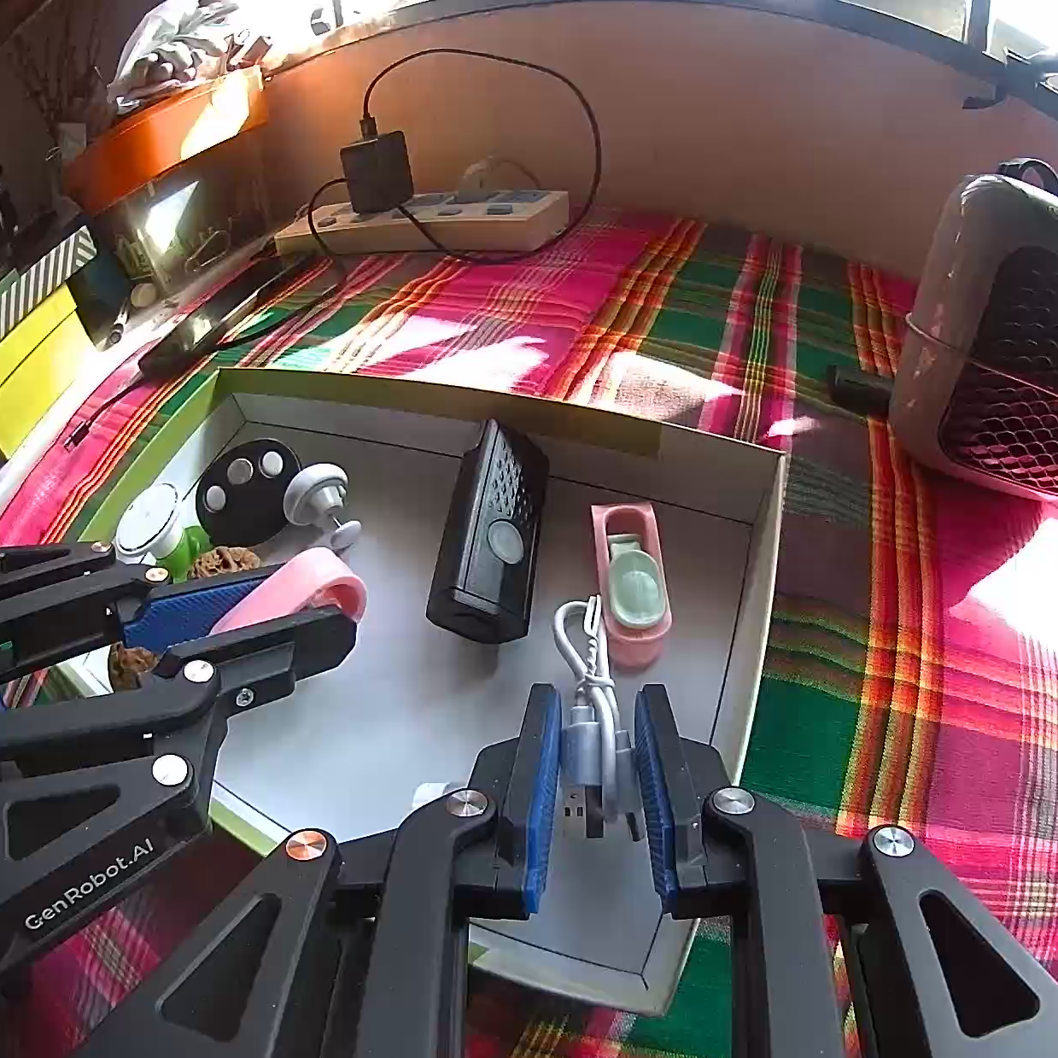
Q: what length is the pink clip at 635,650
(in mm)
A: 46 mm.
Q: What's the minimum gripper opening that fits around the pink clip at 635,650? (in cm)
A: About 1.7 cm.
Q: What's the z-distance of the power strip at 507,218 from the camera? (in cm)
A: 28.9 cm from the camera.
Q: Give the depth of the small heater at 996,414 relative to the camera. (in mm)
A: 149 mm.
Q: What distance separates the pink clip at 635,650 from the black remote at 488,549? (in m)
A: About 0.048 m apart.
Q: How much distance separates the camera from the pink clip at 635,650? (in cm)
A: 14.0 cm, roughly.
